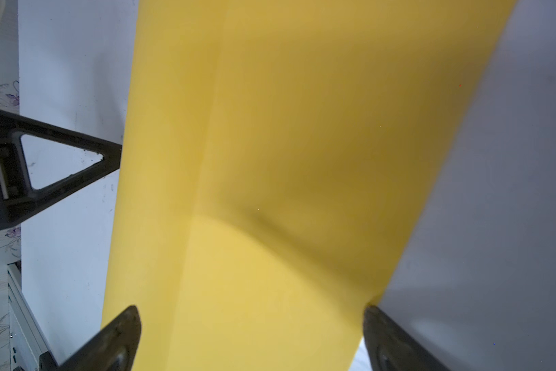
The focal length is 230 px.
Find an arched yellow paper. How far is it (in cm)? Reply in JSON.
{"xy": [300, 94], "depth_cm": 10.2}
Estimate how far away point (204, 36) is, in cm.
12.2
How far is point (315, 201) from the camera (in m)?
0.11
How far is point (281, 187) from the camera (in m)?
0.11
